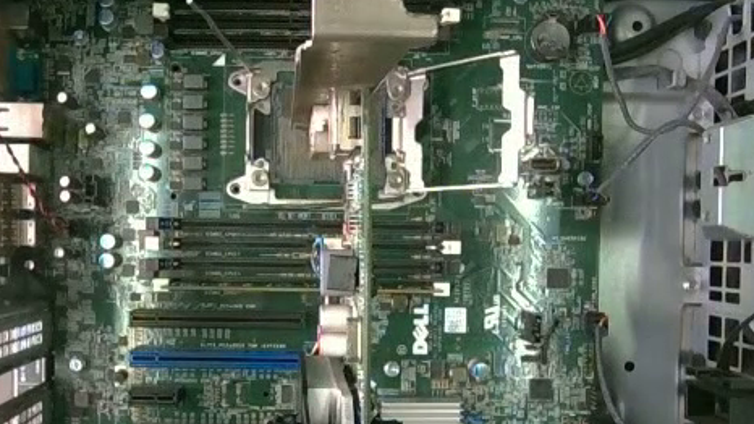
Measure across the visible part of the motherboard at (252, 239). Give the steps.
Actual size ≈ 28.6 cm
Edges: (47, 242), (597, 236)
Size in the image = √((597 − 47)² + (242 − 236)²) = 550 px
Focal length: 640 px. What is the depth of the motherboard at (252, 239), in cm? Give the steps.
Distance from the camera = focal length × actual size ÷ size in the image = 640 × 28.6 ÷ 550 = 33.3 cm
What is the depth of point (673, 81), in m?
0.34
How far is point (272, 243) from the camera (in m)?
0.33
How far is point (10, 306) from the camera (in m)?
0.30
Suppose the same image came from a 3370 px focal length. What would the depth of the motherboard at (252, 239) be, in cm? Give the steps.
Distance from the camera = focal length × actual size ÷ size in the image = 3370 × 28.6 ÷ 550 = 175.2 cm
